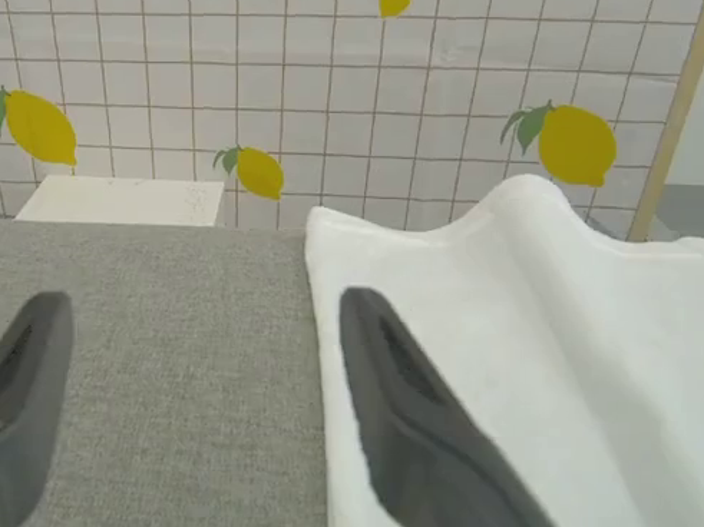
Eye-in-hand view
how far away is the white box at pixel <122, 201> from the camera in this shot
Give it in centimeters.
Around 77.6 centimeters.
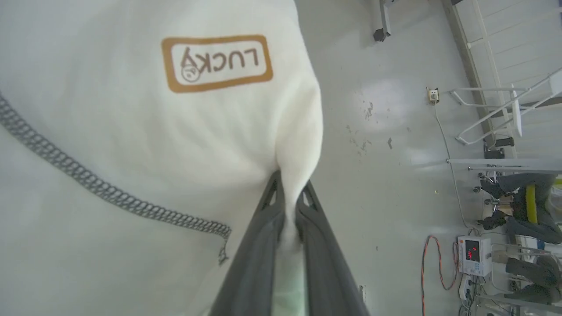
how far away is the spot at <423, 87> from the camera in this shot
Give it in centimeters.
Around 139.8 centimeters.
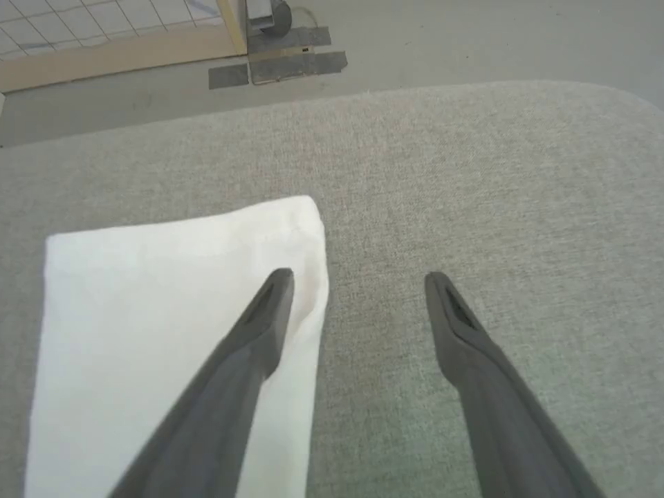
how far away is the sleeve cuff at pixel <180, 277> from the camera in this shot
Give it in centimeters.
Around 13.7 centimeters.
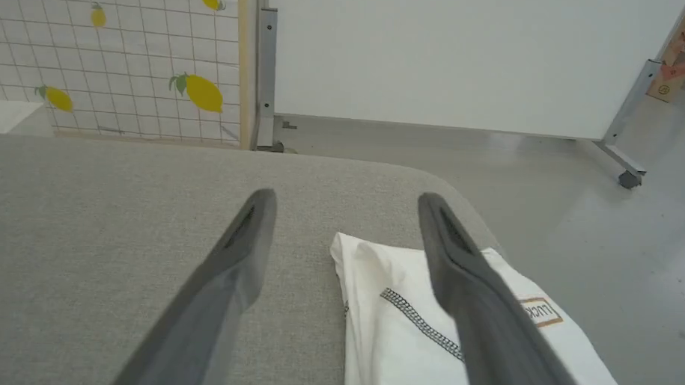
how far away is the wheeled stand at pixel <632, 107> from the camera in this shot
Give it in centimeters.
Around 118.2 centimeters.
